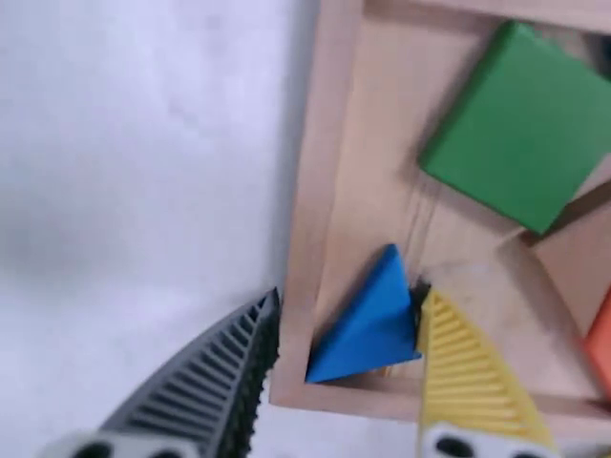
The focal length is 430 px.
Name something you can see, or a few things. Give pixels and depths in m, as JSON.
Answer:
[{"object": "small blue triangle", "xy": [368, 320], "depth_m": 0.116}]

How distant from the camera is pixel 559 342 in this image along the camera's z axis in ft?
0.414

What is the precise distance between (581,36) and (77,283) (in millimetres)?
140

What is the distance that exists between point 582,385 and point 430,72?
0.107 m

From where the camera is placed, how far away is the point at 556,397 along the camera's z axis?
133mm

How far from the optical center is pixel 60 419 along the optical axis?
0.467 ft

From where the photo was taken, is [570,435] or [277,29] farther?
[570,435]

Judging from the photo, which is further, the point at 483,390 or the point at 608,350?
the point at 608,350

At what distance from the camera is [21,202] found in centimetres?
11.3

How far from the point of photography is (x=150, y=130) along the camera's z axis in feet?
0.343

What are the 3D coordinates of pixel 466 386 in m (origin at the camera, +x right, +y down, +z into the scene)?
(0.033, 0.032, 0.088)

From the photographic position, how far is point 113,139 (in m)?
0.106

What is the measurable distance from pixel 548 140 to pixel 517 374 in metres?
0.074

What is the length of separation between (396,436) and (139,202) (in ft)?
0.361

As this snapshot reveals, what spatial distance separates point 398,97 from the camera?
0.100 meters

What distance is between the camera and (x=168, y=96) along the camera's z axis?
0.333 ft

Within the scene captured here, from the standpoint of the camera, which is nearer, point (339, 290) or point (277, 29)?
point (277, 29)

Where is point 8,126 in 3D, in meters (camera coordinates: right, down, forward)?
(-0.072, -0.025, 0.105)
